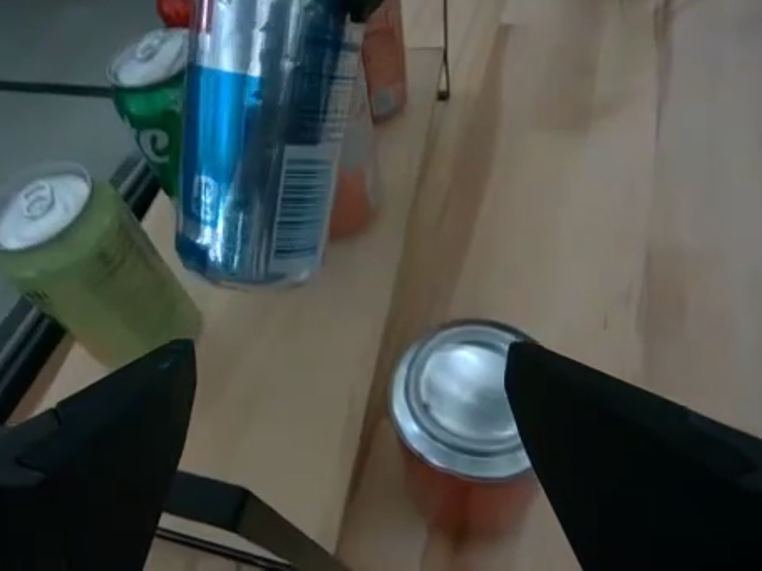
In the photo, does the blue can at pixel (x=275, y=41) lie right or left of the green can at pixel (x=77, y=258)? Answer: Right
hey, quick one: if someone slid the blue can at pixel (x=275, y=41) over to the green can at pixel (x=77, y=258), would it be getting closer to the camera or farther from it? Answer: Farther
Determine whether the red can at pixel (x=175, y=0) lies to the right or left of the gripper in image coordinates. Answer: Left
